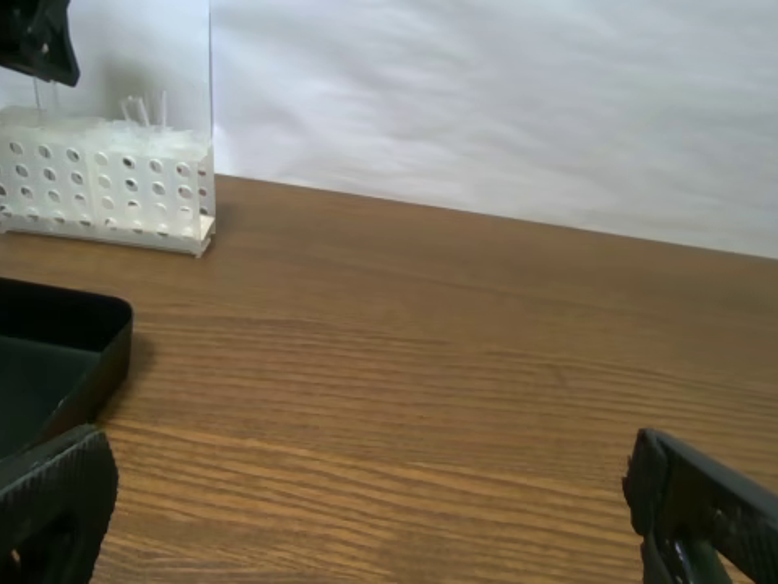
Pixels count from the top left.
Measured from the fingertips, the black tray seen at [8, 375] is three hundred fourteen millimetres away.
